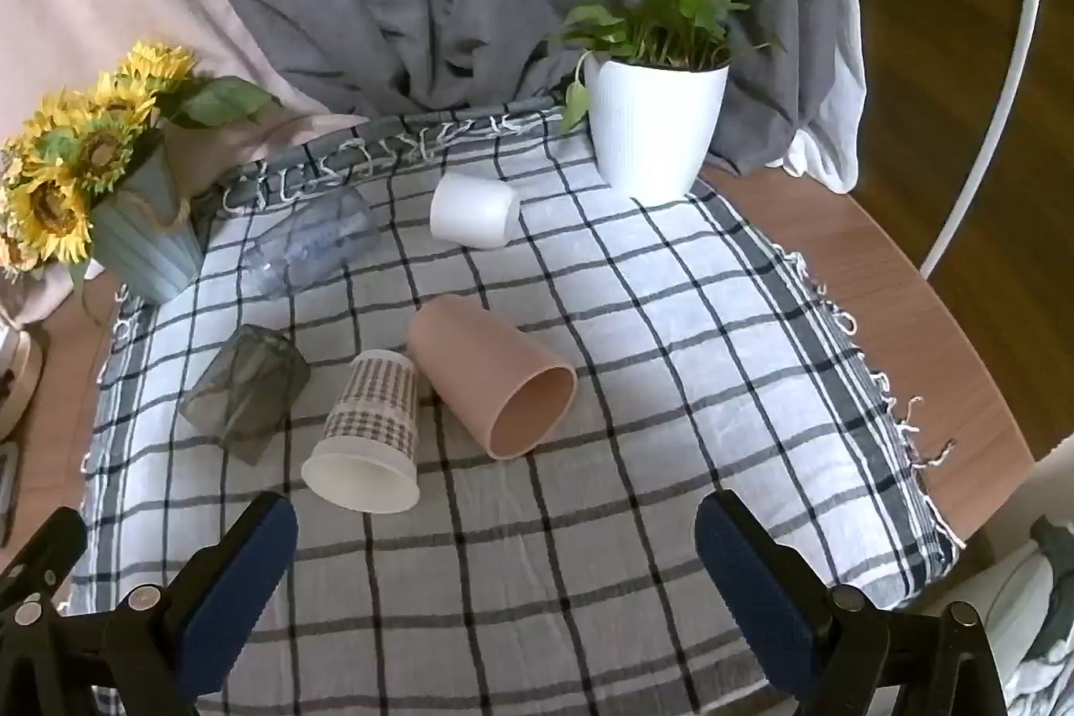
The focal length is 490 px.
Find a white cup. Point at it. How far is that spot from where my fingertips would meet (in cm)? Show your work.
Where the fingertips would meet: pixel (498, 489), depth ≈ 12.9 cm
White cup: pixel (472, 211), depth ≈ 40.4 cm
Forward = object depth − fingertip depth = 40.4 − 12.9 = 27.5 cm
Right of the fingertips ≈ -2.0 cm
Down from the fingertips ≈ -16.1 cm
Distance = √(forward² + right² + down²) = √(27.5² + (-2.0)² + (-16.1)²) = 31.9 cm
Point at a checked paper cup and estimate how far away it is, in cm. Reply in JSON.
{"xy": [362, 466], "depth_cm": 27.4}
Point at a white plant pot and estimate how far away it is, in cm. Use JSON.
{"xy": [651, 118], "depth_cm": 38.0}
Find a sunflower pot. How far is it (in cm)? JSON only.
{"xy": [140, 228], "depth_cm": 38.0}
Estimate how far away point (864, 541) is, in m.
0.246
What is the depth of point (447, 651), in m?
0.250
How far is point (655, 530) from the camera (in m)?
0.281
